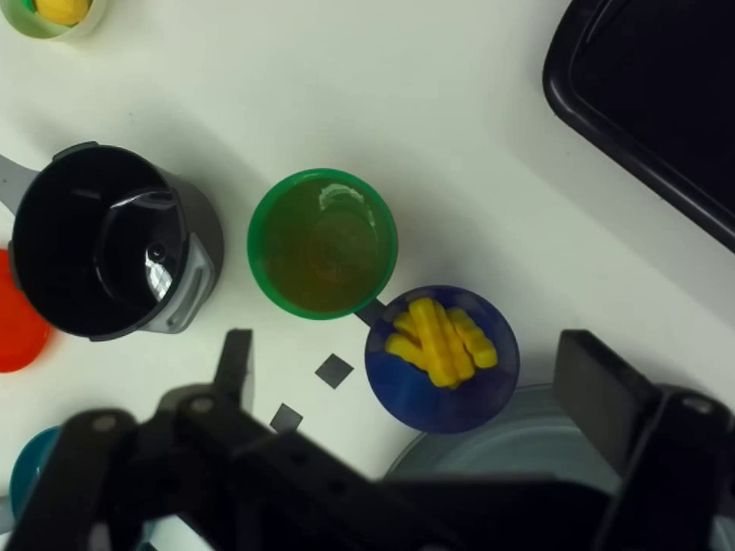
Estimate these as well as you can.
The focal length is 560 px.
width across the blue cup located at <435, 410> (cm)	8.5
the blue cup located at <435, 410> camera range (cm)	31.1
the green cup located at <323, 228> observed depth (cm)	36.7
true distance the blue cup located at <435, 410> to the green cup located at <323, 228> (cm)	13.3
